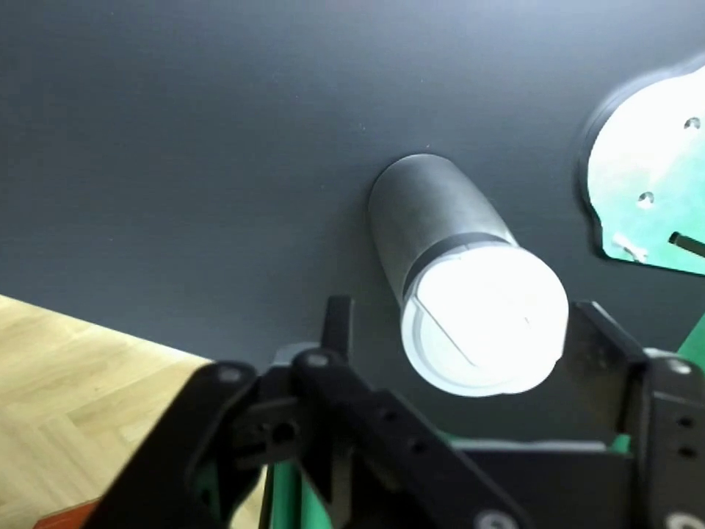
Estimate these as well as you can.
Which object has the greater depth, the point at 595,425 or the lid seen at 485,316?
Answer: the point at 595,425
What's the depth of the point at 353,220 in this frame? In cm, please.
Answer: 50.0 cm
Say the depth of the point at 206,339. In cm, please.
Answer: 54.1 cm
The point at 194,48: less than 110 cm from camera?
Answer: yes
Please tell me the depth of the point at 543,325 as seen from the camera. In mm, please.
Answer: 276 mm
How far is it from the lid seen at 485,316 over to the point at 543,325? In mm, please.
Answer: 31 mm
